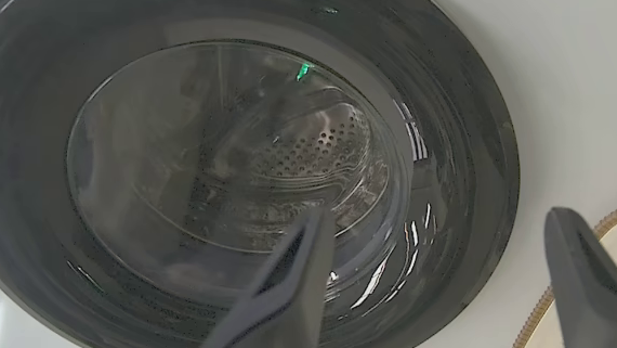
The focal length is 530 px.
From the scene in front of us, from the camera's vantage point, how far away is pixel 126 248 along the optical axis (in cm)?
55.1

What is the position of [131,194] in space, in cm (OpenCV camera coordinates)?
(-15.7, 1.8, 53.1)

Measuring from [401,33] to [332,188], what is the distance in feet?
0.73

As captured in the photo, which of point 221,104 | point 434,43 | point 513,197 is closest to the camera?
point 434,43

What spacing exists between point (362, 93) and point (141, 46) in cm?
16.4

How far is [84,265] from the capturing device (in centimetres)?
53.6

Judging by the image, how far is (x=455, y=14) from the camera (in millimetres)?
399

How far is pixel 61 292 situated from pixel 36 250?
0.04 meters

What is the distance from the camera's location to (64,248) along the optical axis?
52.4 cm

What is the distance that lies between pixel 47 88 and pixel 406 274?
33.3 centimetres

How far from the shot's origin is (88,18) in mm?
397

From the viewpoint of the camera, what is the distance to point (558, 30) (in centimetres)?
40.3

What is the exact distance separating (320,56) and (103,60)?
159 millimetres

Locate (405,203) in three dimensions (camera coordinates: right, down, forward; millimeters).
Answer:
(88, 28, 490)

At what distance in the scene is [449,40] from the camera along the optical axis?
36.2cm

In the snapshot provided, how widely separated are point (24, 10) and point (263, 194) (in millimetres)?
260

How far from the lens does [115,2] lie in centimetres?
38.7

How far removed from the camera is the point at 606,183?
48.6 cm

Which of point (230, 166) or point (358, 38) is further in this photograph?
point (230, 166)

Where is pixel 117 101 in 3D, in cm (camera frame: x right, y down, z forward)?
(-15.2, -5.9, 46.9)

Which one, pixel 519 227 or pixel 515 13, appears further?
pixel 519 227

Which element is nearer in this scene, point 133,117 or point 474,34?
point 474,34

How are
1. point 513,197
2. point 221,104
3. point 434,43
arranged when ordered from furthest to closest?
point 221,104
point 513,197
point 434,43
